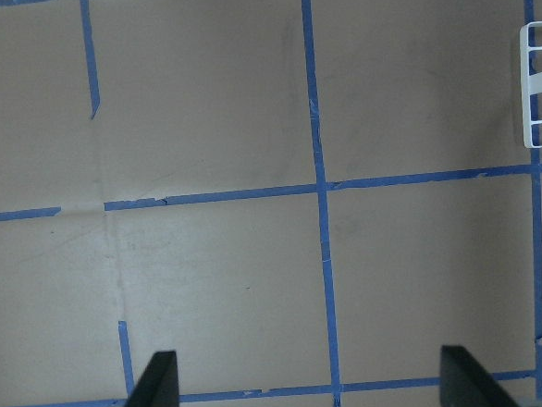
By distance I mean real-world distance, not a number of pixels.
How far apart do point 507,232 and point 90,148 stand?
0.48m

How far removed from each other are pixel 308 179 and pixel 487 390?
381 millimetres

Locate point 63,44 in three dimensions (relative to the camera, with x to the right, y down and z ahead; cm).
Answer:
(-23.2, -17.8, 48.1)

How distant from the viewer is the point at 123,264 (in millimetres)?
507

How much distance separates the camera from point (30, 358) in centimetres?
52.4

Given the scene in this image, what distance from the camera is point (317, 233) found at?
19.44 inches

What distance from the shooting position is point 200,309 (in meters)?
0.51

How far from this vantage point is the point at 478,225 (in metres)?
0.49

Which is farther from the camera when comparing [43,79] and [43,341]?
[43,341]

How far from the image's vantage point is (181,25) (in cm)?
47.4

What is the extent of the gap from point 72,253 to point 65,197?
67mm

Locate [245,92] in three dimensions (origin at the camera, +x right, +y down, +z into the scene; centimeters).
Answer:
(-2.8, -12.3, 48.0)

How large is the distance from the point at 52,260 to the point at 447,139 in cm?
47.6

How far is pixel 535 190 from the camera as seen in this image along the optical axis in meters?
0.48

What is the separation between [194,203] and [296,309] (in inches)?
6.76

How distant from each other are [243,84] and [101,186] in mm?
201

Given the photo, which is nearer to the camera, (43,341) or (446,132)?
(446,132)

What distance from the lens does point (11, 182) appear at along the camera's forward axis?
501mm

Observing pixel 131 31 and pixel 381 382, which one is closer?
pixel 131 31

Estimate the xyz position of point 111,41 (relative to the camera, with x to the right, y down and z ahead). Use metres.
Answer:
(-0.177, -0.181, 0.479)

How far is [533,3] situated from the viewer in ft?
1.50
